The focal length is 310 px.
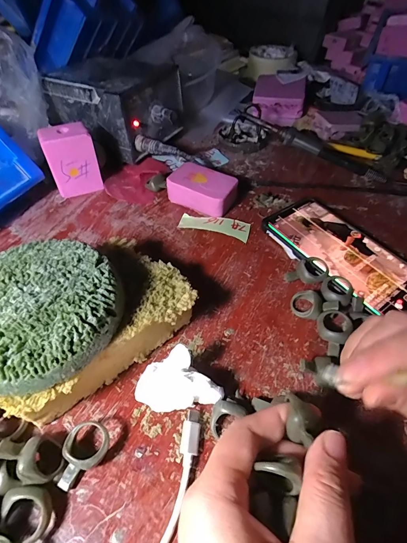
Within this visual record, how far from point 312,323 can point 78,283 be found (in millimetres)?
184

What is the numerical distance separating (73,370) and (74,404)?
4.7 cm

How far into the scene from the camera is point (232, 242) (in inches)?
12.32

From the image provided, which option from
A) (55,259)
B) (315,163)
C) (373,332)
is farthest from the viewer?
(315,163)

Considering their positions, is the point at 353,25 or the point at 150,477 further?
the point at 353,25

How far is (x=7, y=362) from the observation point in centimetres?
16.4

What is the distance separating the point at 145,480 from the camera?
0.18m

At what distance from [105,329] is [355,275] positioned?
21.8cm

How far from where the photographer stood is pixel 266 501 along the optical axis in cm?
13.9

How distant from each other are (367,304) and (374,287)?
0.02 metres

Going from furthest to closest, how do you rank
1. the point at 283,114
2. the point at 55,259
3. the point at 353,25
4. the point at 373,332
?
the point at 353,25 > the point at 283,114 > the point at 55,259 > the point at 373,332

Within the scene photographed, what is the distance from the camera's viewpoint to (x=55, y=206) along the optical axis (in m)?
0.35

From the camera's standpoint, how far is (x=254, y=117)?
40.5 cm

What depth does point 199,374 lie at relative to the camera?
0.20m

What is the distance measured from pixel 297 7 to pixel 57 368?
674mm

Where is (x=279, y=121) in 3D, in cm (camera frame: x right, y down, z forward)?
(12.5, -24.4, 50.0)

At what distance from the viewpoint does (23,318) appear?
17.6cm

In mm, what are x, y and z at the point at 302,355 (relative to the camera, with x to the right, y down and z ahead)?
(77, 65, 236)

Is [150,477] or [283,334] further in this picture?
[283,334]

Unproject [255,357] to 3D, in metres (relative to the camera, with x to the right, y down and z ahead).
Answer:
(0.040, 0.066, 0.234)

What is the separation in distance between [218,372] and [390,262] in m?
0.20

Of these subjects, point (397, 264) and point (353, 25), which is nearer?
point (397, 264)

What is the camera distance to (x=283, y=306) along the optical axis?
0.874 feet
